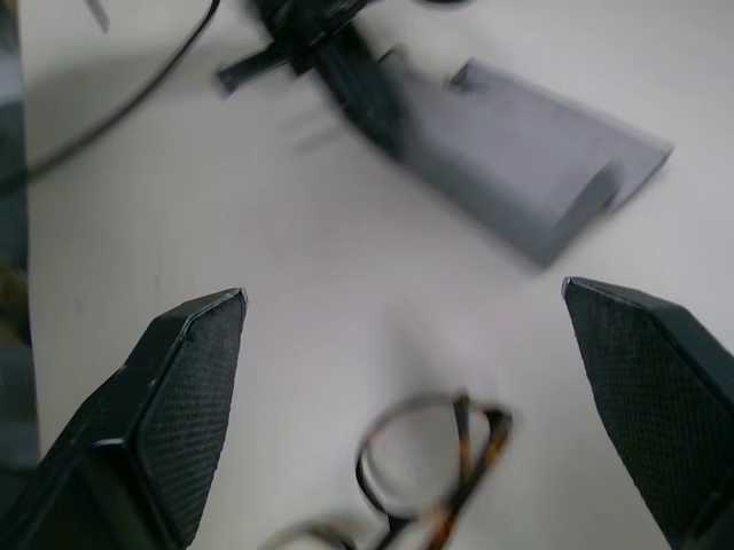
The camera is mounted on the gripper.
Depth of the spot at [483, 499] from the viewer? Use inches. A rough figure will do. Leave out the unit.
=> 6
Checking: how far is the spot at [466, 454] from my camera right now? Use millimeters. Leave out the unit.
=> 166
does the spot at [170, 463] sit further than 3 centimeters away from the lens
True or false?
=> True.
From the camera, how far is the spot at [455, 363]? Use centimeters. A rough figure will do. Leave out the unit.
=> 19
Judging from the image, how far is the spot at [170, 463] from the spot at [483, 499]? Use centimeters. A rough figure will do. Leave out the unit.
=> 13
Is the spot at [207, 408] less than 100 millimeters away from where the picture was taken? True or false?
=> True.
